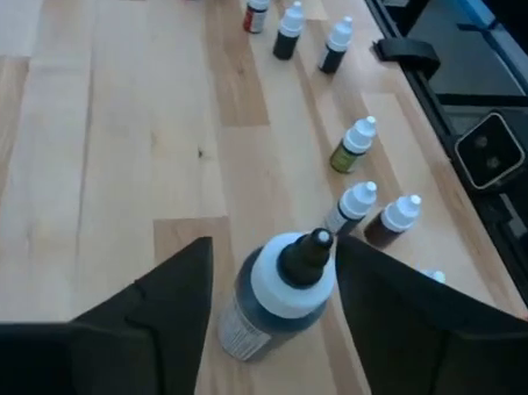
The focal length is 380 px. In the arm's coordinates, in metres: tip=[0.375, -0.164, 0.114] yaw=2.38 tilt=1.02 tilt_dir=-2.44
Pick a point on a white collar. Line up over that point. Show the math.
White collar: at (275, 308)
Spot straight below the gripper: (262, 283)
Gap right in the picture ≈ 0.005 m
Gap up in the picture ≈ -0.007 m
Picture right, in the arm's axes = (cos(yaw), sin(yaw)) = (cos(2.38), sin(2.38)) = (-0.724, 0.690)
Picture up, in the arm's axes = (-sin(yaw), cos(yaw)) = (-0.690, -0.724)
Move = gap right × picture right + gap up × picture up = 0.005 × (-0.724, 0.690) + (-0.007) × (-0.690, -0.724) = (0.001, 0.009) m
Goal = tip + move = (0.375, -0.164) + (0.001, 0.009) = (0.376, -0.155) m
Distance to move = √(0.001² + 0.009²) = 0.009 m
Already lined up (within 0.02 m)? 0.009 < 0.02, so yes
